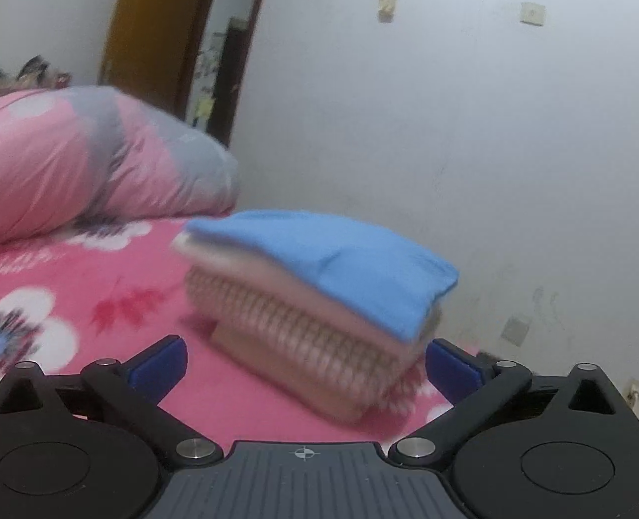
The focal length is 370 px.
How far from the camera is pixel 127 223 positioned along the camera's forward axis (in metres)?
0.749

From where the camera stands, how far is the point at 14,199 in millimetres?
459

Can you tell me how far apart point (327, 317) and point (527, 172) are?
3.360 feet

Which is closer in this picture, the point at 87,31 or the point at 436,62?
the point at 436,62

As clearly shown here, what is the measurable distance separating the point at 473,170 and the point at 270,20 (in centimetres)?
131.9

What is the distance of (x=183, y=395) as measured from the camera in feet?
1.197

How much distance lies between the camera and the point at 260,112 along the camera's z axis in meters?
1.787

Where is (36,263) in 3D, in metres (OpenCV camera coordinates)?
(-0.471, 0.009, 0.492)

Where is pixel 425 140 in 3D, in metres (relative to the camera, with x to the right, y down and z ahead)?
(0.384, -0.427, 1.267)

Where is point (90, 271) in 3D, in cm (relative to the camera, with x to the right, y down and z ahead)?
(-37.2, 2.2, 52.9)

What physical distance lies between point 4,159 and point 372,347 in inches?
23.86

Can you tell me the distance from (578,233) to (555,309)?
10.18 inches

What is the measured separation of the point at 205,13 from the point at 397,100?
5.806ft

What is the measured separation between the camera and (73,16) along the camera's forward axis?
5.059 ft

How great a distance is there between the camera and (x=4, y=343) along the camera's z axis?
1.056ft

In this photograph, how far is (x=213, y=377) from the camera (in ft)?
1.336

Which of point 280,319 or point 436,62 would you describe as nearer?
point 280,319

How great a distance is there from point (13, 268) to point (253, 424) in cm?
46.1

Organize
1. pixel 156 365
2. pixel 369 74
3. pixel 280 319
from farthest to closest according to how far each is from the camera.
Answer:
pixel 369 74
pixel 280 319
pixel 156 365

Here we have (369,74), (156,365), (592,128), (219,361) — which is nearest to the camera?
(156,365)

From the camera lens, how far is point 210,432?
1.069 feet

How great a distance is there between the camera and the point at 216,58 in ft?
8.240

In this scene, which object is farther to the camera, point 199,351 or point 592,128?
point 592,128
